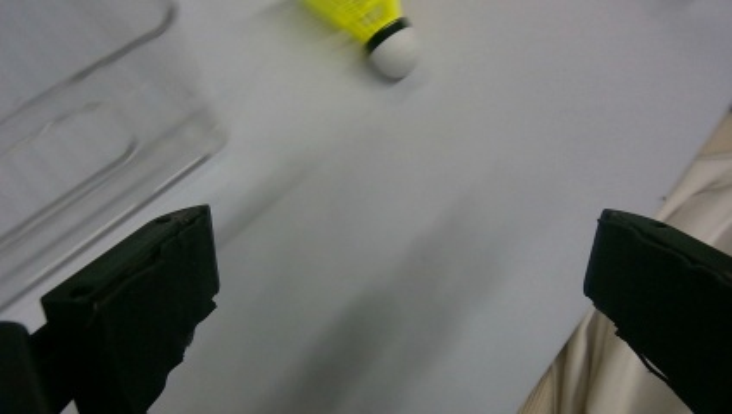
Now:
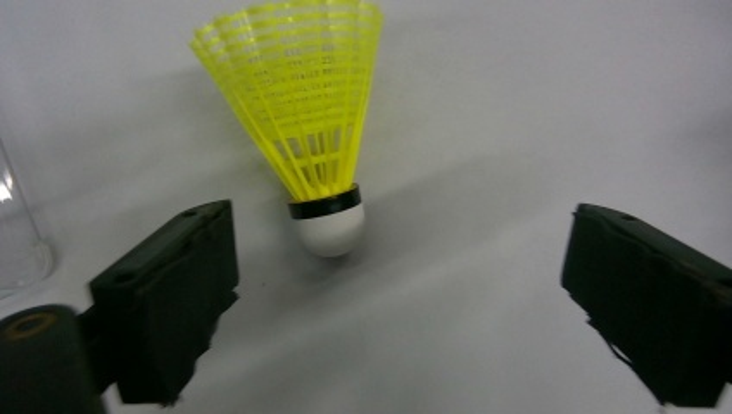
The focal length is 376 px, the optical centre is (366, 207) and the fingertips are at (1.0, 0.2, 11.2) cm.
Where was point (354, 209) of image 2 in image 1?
[405, 30]
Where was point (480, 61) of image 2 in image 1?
out of view
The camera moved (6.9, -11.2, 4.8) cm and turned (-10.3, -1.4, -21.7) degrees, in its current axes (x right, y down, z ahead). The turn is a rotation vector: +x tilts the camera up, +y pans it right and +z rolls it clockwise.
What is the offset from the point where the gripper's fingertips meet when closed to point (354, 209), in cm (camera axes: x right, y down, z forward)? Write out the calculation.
In image 1: (405, 30)
Lens distortion: small
Corrected for the turn = (405, 30) rotated by (10.3, 1.4, 21.7) degrees = (502, -27)
Shift in y = -27 - 209 = -236 px
Pixels from centre = -27 - 207 = -234 px
Depth = (focal length × move down - pixels from centre × move ahead) / shift = (376 × (-11.2) - (-234) × 4.8) / (-236) = (-4211.2 - (-1123.2)) / (-236) = -3088 / (-236) = 13.1 cm
Right of the camera = (x - centre x) × depth / focal length = (354 - 366) × 13.1 / 376 = -0.4 cm
Down from the camera = (y - centre y) × depth / focal length = (209 - 207) × 13.1 / 376 = 0.1 cm
Offset = (right, down, depth) - fingertips = (-0.4, 0.1, 13.1) - (1.0, 0.2, 11.2) = (-1.4, -0.1, 1.9) cm
Between the fingers? no
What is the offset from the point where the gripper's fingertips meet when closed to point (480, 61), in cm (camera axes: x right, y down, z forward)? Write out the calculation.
In image 1: out of view, so can't triangulate
Depth by eye ≈ 17.2 cm
Right of the camera = (x - centre x) × depth / focal length = (480 - 366) × 17.2 / 376 = 5.2 cm
Down from the camera = (y - centre y) × depth / focal length = (61 - 207) × 17.2 / 376 = -6.7 cm
Offset = (right, down, depth) - fingertips = (5.2, -6.7, 17.2) - (1.0, 0.2, 11.2) = (4.2, -6.9, 6.0) cm
Between the fingers? no
